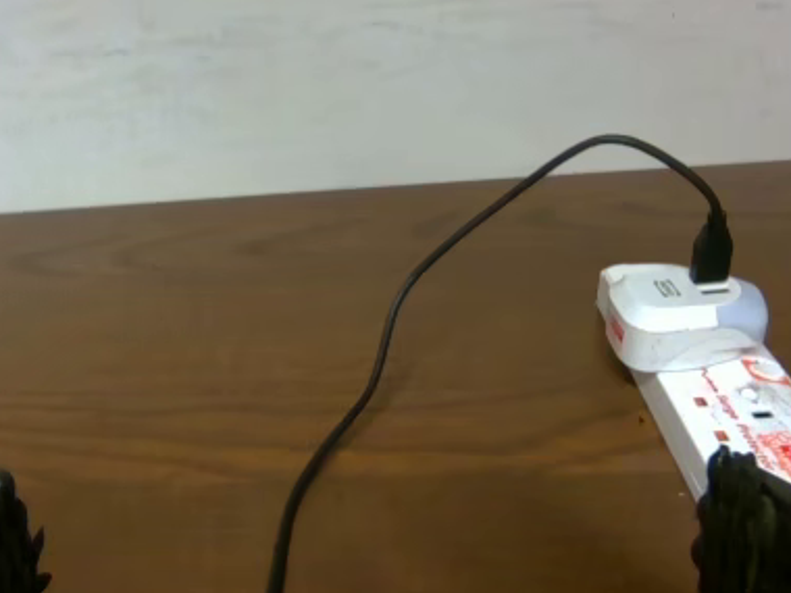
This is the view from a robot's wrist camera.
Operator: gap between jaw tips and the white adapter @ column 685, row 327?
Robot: 27.1 centimeters away.
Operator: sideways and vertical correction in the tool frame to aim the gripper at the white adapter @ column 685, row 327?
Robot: Shift 15.6 centimeters to the right and 7.4 centimeters down.
